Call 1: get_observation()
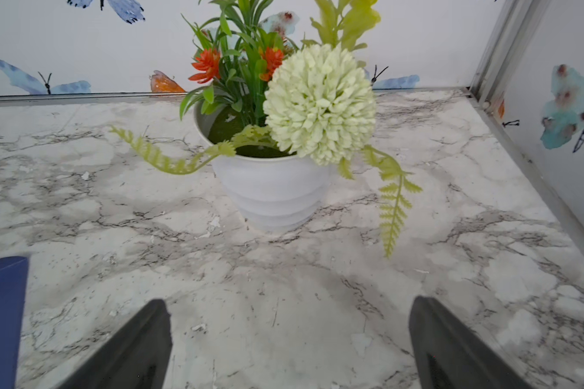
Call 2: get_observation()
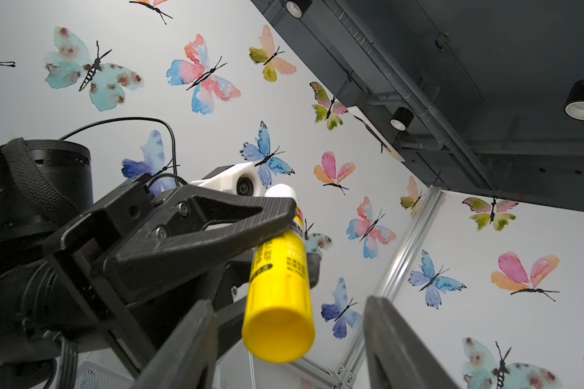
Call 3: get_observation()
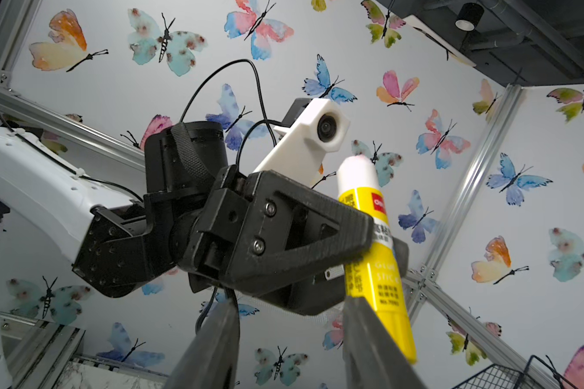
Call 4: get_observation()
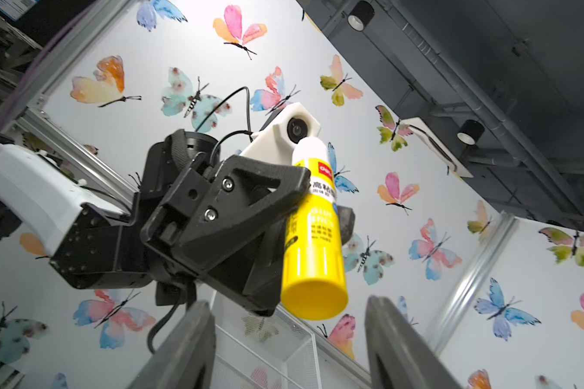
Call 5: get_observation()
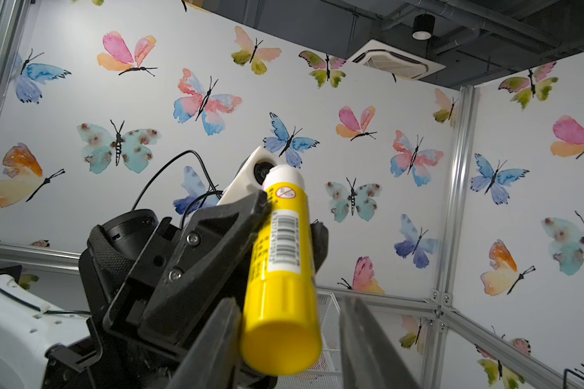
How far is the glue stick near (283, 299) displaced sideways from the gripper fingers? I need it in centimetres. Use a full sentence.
The horizontal offset in the image from the tool tip to the glue stick near (283, 299) is 0.1 cm left.
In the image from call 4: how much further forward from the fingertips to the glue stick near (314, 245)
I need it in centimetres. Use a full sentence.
Projected onto the approach axis, the distance from the fingertips to the glue stick near (314, 245) comes to 2.2 cm.
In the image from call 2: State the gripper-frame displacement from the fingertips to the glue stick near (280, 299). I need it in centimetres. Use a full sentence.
To touch the glue stick near (280, 299), the robot must shift its gripper 0.2 cm left, 0.8 cm up and 0.0 cm back.
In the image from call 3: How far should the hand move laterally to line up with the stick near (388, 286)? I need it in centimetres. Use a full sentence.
Compared with the fingertips, the stick near (388, 286) sits off to the side by 4.1 cm right.
